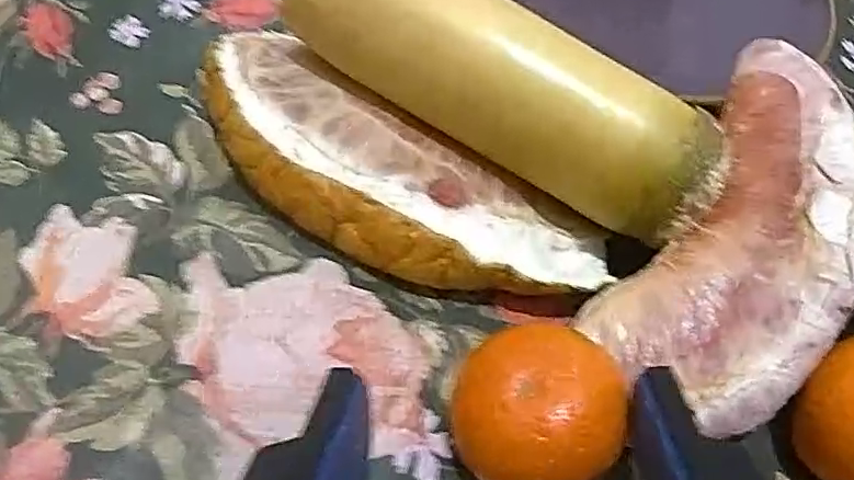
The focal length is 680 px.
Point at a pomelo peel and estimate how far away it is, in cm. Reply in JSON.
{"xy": [372, 189], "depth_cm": 14.1}
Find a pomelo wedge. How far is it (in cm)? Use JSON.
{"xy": [755, 265], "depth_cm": 13.3}
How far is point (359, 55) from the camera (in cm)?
15.4
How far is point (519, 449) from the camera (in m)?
0.11
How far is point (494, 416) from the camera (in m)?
0.11
